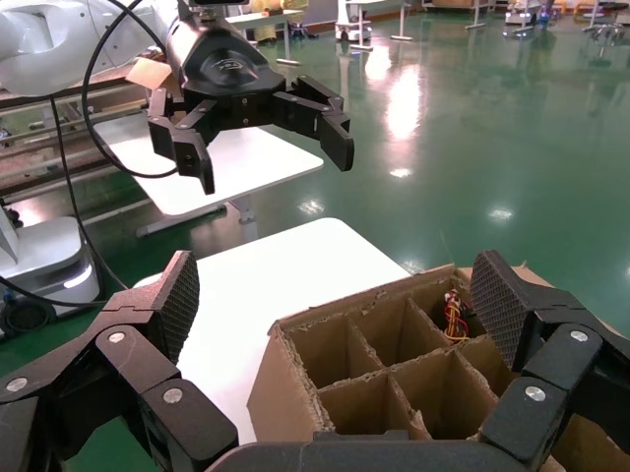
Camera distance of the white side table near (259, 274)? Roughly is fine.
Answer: roughly 101 centimetres
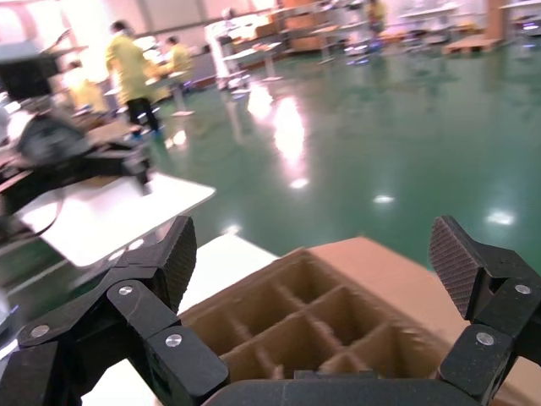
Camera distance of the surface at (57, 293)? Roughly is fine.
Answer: roughly 225 centimetres
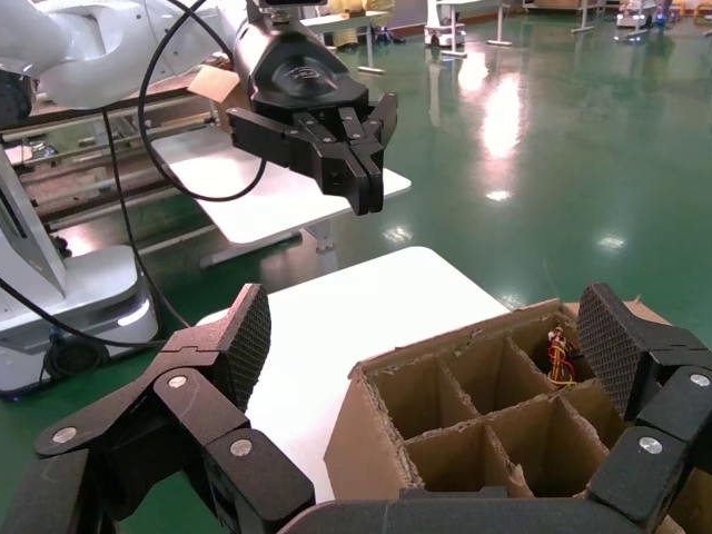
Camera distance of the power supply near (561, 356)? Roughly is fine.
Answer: roughly 47 centimetres
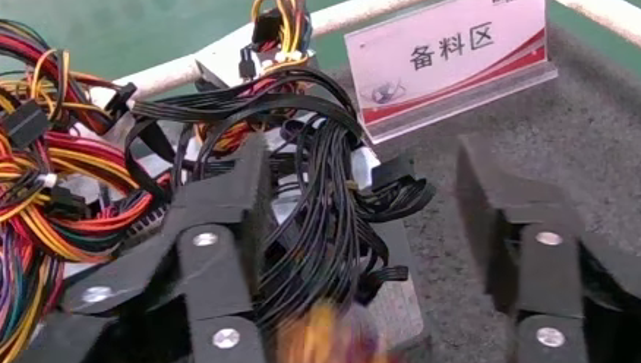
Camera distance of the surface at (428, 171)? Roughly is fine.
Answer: roughly 57 centimetres
